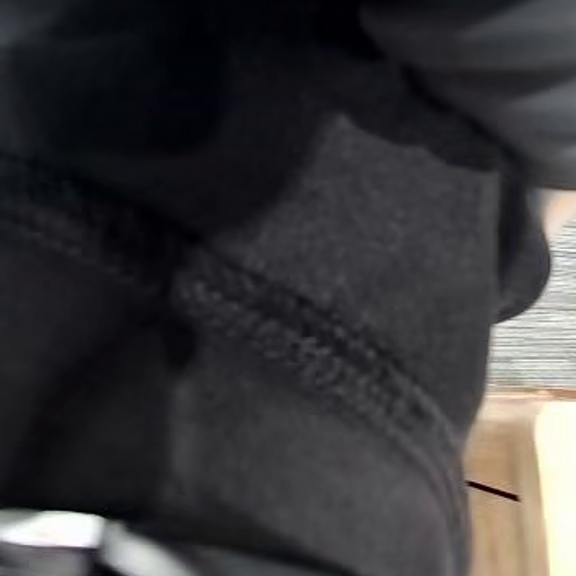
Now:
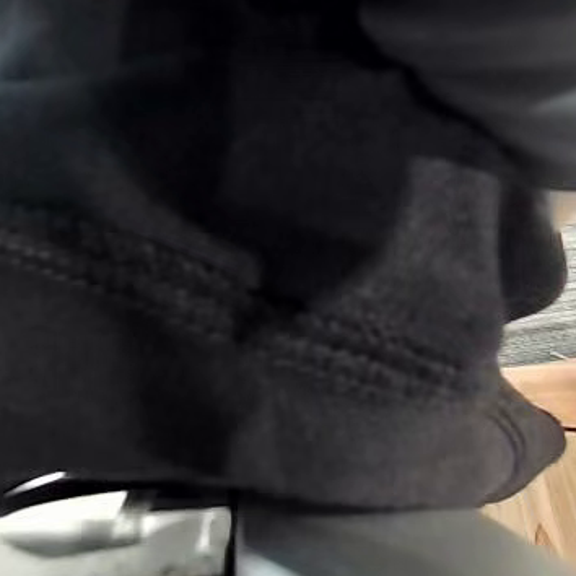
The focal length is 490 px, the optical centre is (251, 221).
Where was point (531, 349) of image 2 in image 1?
hidden
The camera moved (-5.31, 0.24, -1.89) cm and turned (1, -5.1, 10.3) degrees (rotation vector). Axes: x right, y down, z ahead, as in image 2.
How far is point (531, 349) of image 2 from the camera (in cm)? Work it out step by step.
Same point in image 1: hidden, so can't triangulate
Estimated depth ≈ 68.1 cm
